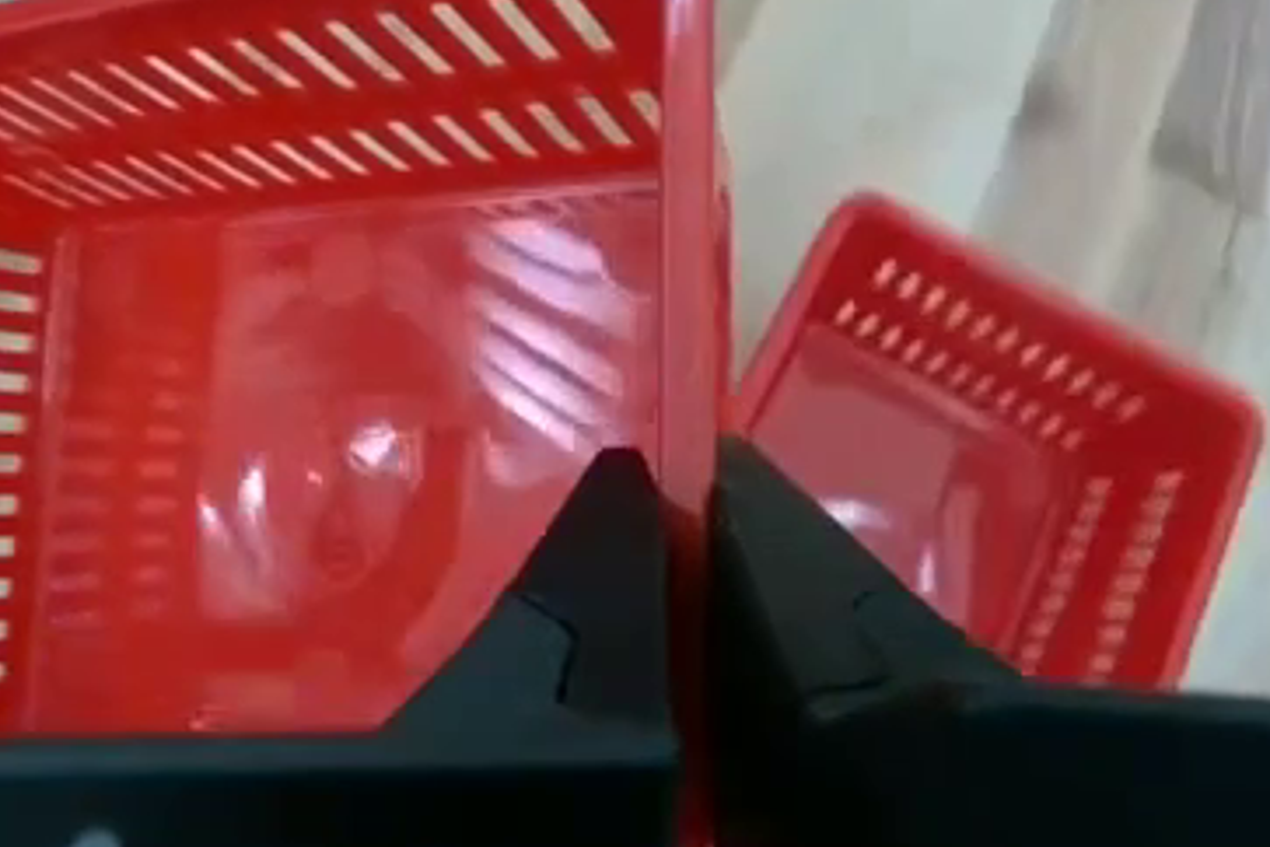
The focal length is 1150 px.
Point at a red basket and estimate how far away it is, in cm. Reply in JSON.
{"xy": [1012, 442], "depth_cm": 31.9}
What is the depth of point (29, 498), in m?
0.193
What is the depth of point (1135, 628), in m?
0.263
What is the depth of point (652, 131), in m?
0.146
